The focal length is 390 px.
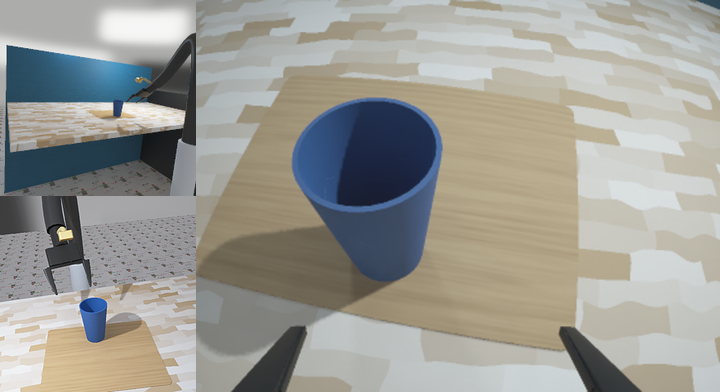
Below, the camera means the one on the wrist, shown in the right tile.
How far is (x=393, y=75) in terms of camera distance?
401 mm

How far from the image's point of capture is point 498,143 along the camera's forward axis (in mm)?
350

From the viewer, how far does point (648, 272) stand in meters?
0.288

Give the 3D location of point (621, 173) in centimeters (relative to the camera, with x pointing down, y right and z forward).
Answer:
(-2.4, 15.3, 34.4)

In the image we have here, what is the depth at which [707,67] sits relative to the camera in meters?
0.480

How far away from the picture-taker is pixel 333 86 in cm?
38.7

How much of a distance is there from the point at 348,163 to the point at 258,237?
11.3 cm

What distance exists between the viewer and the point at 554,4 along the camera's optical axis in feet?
1.714

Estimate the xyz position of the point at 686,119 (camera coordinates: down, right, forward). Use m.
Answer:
(-0.096, 0.267, 0.401)

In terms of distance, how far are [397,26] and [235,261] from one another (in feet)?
1.129

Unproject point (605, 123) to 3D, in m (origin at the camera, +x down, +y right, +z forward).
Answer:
(-0.077, 0.152, 0.380)

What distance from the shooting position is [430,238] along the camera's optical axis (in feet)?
0.955

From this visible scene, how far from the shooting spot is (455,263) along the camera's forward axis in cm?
28.1

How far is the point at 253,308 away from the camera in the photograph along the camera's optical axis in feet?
0.821
